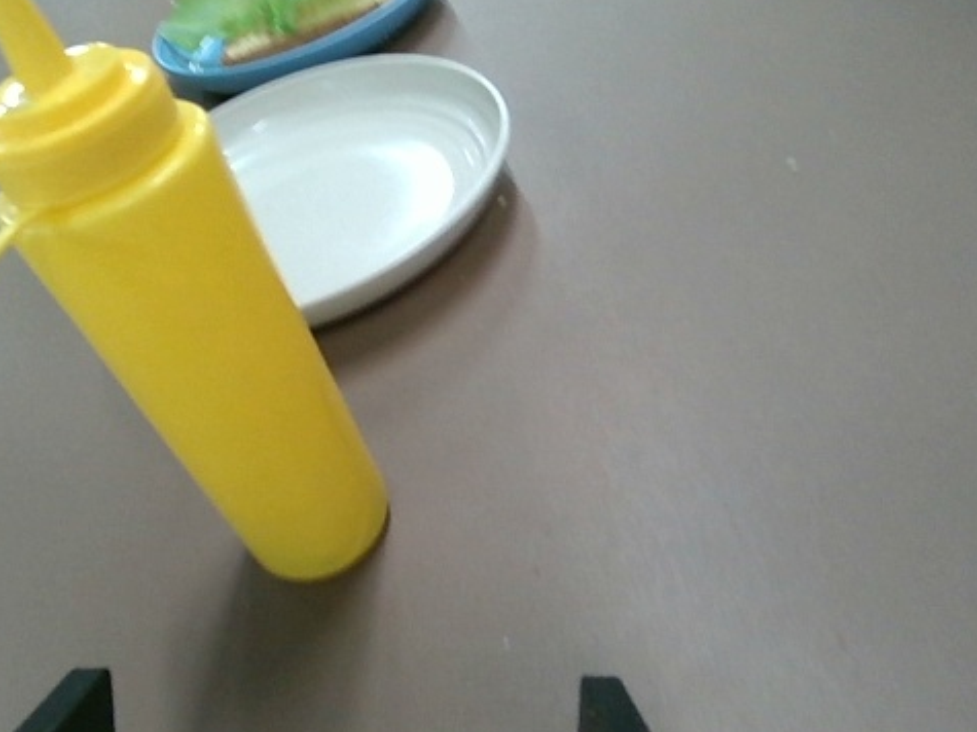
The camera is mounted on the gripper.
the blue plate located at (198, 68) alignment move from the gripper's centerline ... left: 11.7 centimetres / up: 23.0 centimetres
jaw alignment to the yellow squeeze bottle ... left: 4.2 centimetres / up: 9.8 centimetres
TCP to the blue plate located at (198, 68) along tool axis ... 36.6 centimetres
